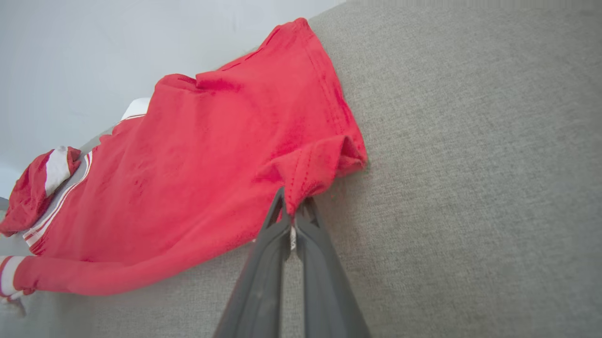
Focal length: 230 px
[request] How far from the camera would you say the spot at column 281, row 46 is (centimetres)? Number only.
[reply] 28.1
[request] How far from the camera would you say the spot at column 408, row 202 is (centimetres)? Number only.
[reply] 13.4
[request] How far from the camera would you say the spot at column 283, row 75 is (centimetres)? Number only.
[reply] 24.0
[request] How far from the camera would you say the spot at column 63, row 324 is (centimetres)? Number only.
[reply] 21.6
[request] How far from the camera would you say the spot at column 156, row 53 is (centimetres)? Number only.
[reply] 54.2
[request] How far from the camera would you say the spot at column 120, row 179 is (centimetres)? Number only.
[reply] 27.2
